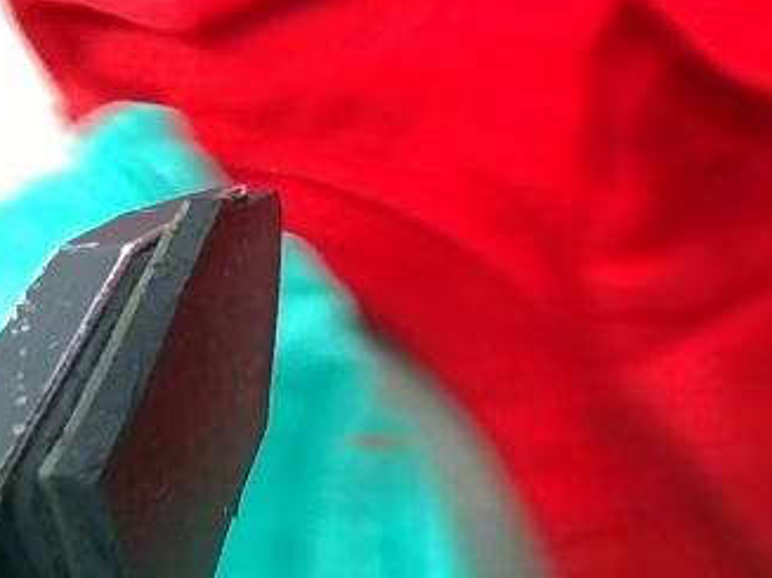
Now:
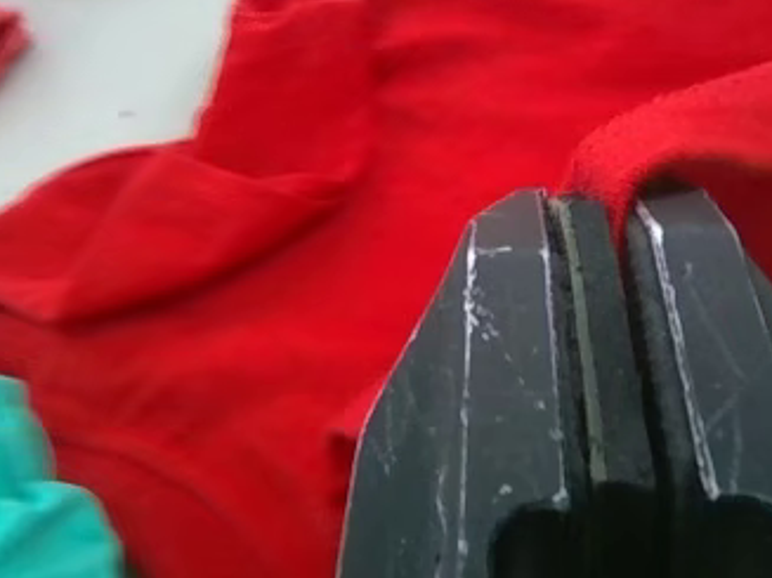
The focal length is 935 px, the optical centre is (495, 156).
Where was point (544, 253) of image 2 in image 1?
on the gripper
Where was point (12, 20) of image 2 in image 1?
out of view
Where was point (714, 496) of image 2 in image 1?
on the gripper
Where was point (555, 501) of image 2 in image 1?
on the gripper
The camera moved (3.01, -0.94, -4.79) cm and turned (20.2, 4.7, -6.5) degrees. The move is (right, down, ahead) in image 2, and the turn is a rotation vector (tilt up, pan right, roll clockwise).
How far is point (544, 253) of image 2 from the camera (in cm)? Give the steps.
In image 1: it moves with the camera, so can't triangulate
Depth by eye: about 7.2 cm
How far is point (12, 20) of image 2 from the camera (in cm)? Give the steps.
In image 1: out of view, so can't triangulate
Depth by eye: about 41.5 cm
